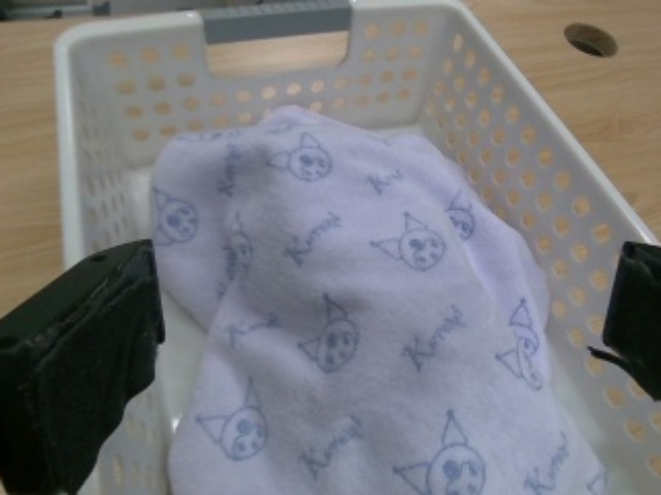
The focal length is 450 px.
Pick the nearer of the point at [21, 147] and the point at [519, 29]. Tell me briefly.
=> Closer: the point at [21, 147]
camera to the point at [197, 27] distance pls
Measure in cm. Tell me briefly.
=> Depth: 21.2 cm.
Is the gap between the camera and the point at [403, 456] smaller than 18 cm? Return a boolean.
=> true
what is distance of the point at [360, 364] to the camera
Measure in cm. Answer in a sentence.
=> The camera is 15.5 cm from the point at [360, 364].
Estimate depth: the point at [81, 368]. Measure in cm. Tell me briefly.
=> Roughly 6.4 cm.
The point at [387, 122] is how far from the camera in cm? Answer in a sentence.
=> It's 29.8 cm away.
